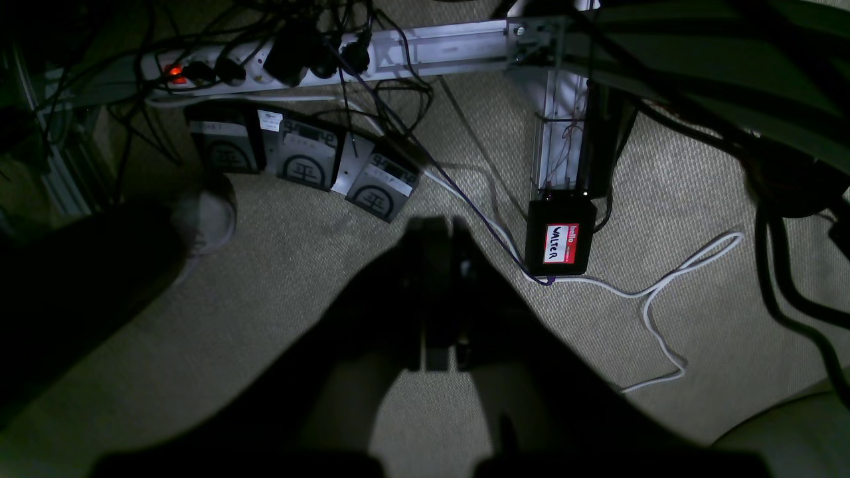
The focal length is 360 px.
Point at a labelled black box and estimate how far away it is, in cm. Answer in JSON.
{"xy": [560, 239], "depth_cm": 55.5}
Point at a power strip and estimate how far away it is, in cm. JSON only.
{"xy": [265, 62], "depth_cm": 41.2}
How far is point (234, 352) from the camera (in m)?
0.811
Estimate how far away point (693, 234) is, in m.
0.668
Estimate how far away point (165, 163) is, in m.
0.582
